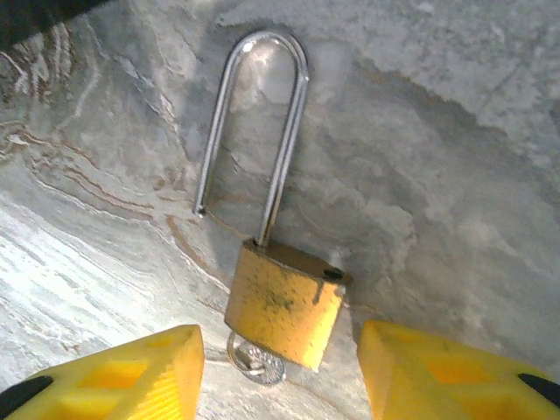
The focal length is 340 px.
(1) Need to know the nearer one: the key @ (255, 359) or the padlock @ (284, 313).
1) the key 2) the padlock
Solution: 2
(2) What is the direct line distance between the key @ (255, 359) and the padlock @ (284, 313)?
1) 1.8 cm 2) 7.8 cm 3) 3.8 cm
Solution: 3
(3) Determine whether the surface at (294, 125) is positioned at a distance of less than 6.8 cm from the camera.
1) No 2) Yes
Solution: 1
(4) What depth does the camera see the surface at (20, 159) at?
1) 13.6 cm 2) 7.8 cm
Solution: 1
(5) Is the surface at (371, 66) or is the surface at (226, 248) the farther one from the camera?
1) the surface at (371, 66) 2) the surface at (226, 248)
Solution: 2
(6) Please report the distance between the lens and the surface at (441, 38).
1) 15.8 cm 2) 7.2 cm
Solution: 2
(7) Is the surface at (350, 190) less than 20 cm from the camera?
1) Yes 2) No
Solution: 1
